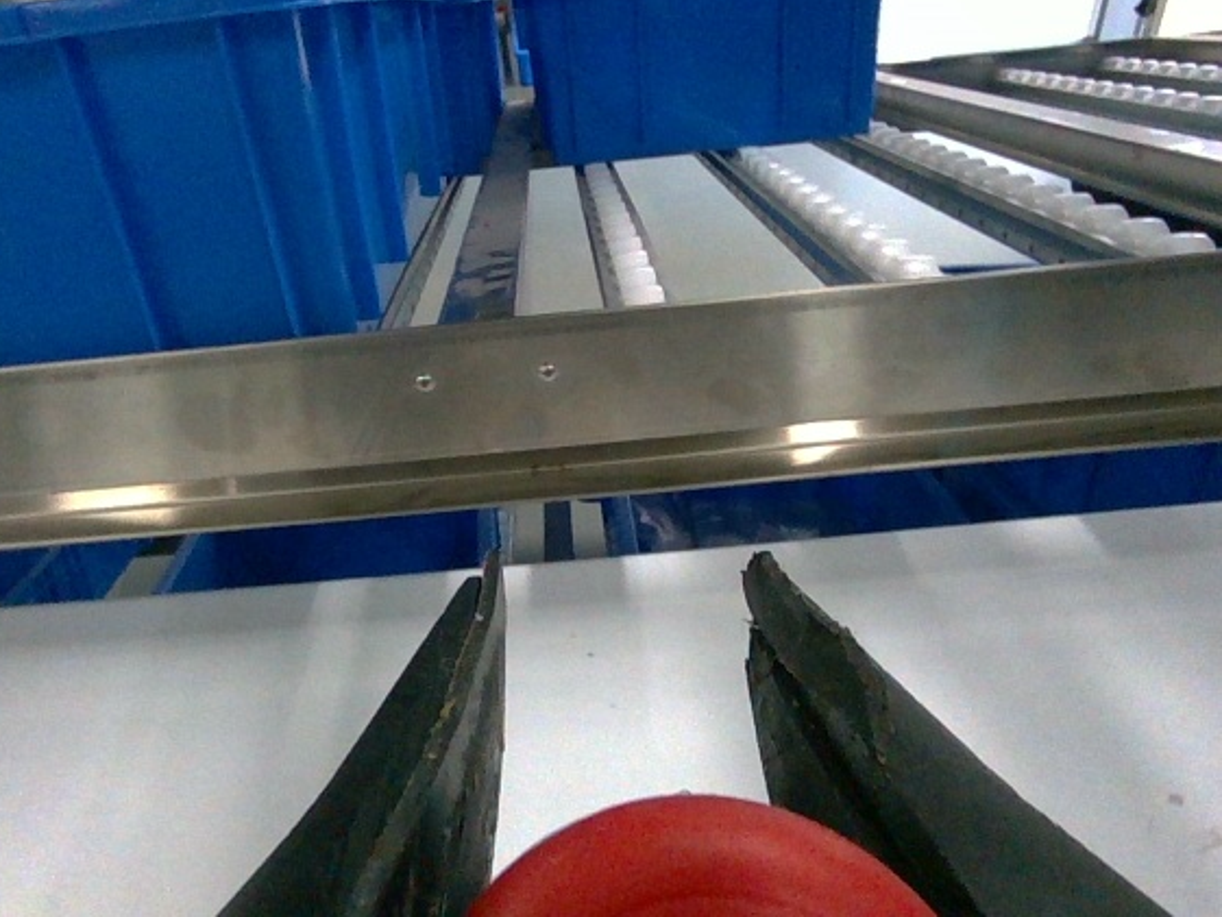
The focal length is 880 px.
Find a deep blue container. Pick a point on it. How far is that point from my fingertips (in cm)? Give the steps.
Where the fingertips would meet: pixel (622, 615), depth ≈ 10.0 cm
Deep blue container: pixel (624, 90), depth ≈ 84.5 cm
Forward = object depth - fingertip depth = 84.5 - 10.0 = 74.5 cm
Right of the fingertips ≈ 6.6 cm
Down from the fingertips ≈ -33.7 cm
Distance = sqrt(forward^2 + right^2 + down^2) = sqrt(74.5^2 + 6.6^2 + (-33.7)^2) = 82.0 cm
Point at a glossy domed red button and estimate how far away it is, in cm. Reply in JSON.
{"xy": [663, 857], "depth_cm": 6.5}
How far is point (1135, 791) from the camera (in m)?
0.38
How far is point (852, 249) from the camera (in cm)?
57.4
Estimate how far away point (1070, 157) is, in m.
0.73
